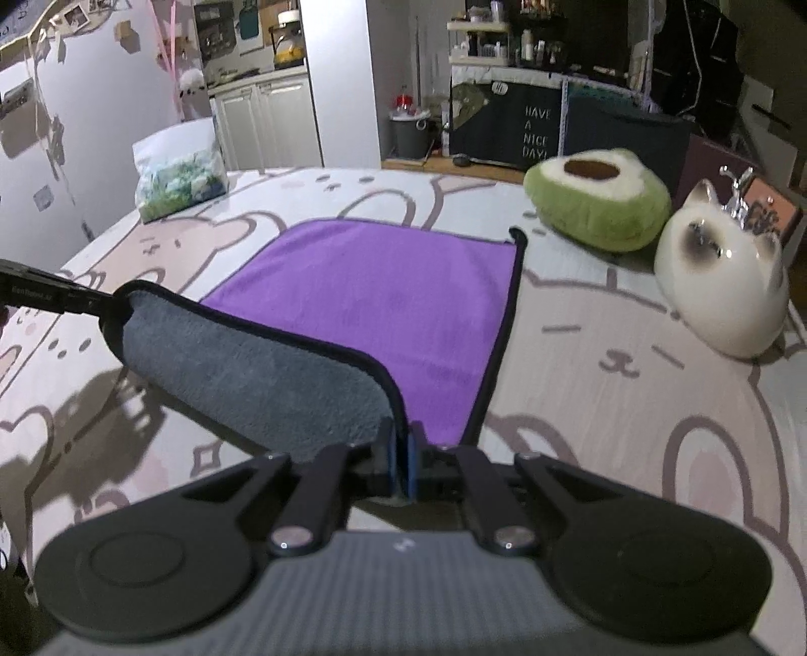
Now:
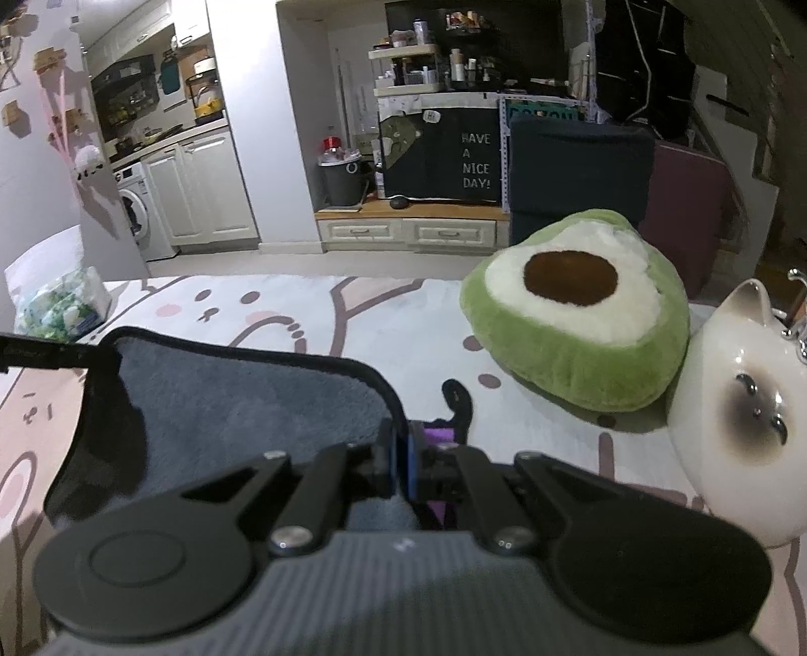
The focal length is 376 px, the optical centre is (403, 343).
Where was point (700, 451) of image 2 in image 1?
[672, 275]
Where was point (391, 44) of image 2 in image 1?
[468, 18]
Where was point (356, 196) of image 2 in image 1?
[422, 150]
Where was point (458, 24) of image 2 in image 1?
[531, 9]
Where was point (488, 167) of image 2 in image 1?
[547, 140]
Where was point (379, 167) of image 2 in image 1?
[446, 127]
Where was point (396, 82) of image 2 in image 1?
[470, 53]
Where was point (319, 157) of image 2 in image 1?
[390, 111]
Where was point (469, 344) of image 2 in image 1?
[526, 215]
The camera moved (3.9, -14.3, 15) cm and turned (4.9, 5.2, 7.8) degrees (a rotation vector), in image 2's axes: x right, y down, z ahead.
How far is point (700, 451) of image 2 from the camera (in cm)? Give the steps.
In image 1: (672, 275)
Lens distortion: too large to triangulate
Depth by eye ≈ 17.6 cm
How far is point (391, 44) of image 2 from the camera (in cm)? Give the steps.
In image 1: (468, 18)
Lens distortion: too large to triangulate
Depth by eye ≈ 142.7 cm
